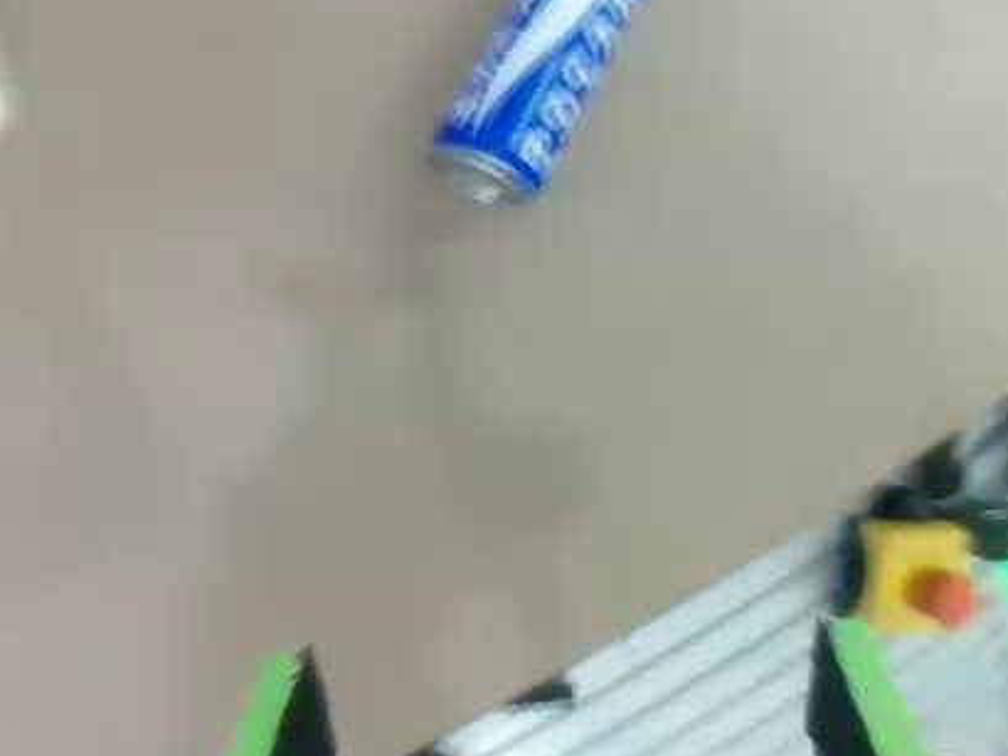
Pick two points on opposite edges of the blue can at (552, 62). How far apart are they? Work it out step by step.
True span ~ 5.1 cm
Opposite edges: (494, 32), (595, 85)
Apparent span = sqrt((595 - 494)**2 + (85 - 32)**2) = 114 px
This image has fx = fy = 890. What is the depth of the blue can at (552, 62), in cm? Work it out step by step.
Depth = focal length * true span / apparent span = 890 * 5.1 / 114 = 39.8 cm
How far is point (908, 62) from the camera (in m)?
0.470
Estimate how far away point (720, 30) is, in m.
0.440
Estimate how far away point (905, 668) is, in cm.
64.6
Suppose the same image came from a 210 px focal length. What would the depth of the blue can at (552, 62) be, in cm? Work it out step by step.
Depth = focal length * true span / apparent span = 210 * 5.1 / 114 = 9.4 cm
